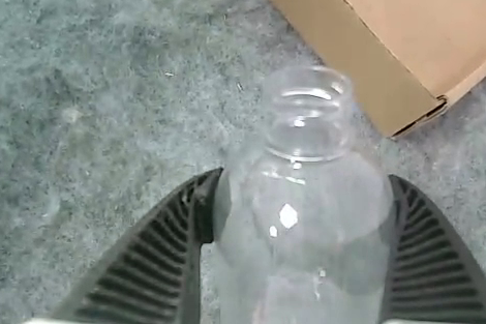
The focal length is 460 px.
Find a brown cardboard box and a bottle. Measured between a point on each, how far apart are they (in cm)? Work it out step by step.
Brown cardboard box: pixel (401, 18), depth ≈ 25.0 cm
Bottle: pixel (304, 225), depth ≈ 11.4 cm
Gap in the image plane ≈ 9.5 cm
Depth gap = 25.0 - 11.4 = 13.6 cm
Distance = √(gap in the image plane² + depth gap²) = √(9.5² + 13.6²) = 16.6 cm
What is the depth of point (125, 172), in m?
0.197
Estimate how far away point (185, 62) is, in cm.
21.8
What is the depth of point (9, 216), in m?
0.183
